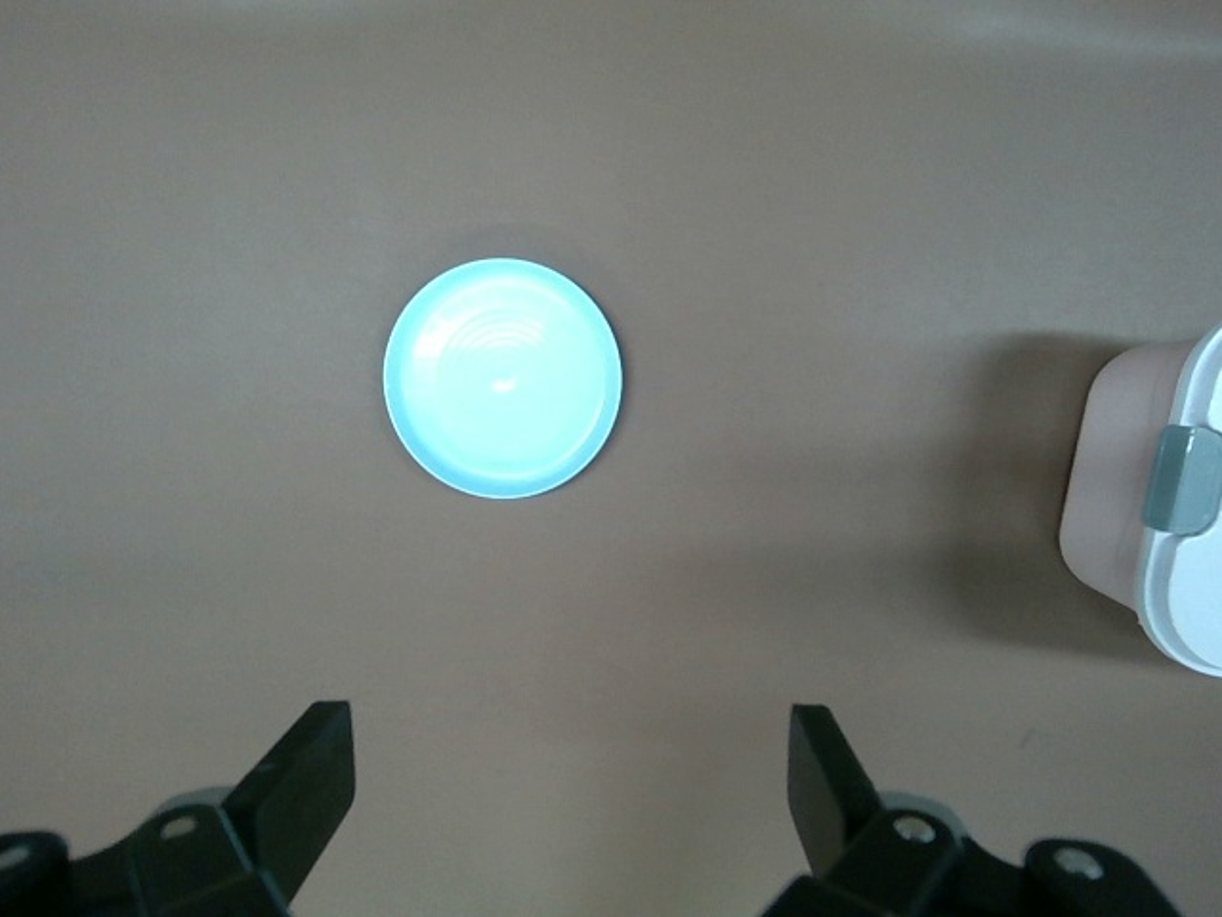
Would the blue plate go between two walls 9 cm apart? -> no
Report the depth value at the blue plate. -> 58.6 cm
